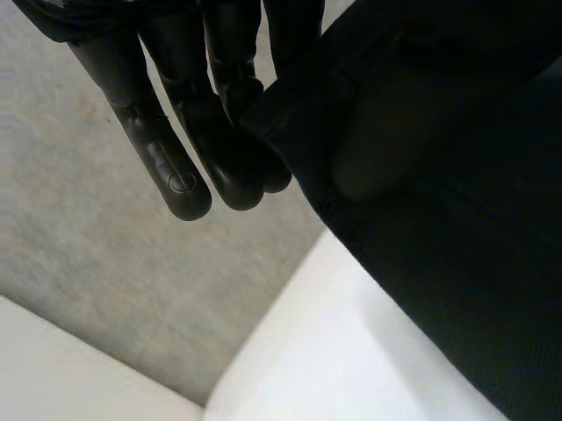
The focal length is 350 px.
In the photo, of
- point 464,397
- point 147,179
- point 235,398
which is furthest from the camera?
point 147,179

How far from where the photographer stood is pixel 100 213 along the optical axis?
53.9 centimetres

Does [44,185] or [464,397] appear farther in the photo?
[44,185]

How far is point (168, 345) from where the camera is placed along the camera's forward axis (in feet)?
1.901

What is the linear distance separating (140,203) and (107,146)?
0.099 m

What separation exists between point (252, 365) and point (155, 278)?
0.211m

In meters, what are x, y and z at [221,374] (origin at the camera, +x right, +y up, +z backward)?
(-0.104, -0.279, -0.591)

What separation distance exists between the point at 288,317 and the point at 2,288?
18.16 inches

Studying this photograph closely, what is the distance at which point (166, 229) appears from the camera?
1.805ft

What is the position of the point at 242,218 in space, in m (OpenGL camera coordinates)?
(-0.063, -0.009, -0.557)

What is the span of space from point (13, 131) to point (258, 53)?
1.265 ft

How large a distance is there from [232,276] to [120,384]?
23.4 centimetres

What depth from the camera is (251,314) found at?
1.908 feet

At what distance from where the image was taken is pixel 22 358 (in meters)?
0.467

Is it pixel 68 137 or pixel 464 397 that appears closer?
pixel 464 397

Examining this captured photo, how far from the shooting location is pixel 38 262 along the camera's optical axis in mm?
543

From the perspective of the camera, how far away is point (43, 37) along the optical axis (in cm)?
49.6

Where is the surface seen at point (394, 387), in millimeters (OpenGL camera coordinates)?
(69, -107, -210)

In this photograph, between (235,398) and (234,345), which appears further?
(234,345)

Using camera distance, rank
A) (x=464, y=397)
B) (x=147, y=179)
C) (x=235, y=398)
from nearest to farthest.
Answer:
(x=464, y=397)
(x=235, y=398)
(x=147, y=179)

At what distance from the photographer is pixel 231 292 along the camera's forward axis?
57.4 cm

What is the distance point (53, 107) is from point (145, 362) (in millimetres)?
433

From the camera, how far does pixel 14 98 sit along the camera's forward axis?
505 millimetres
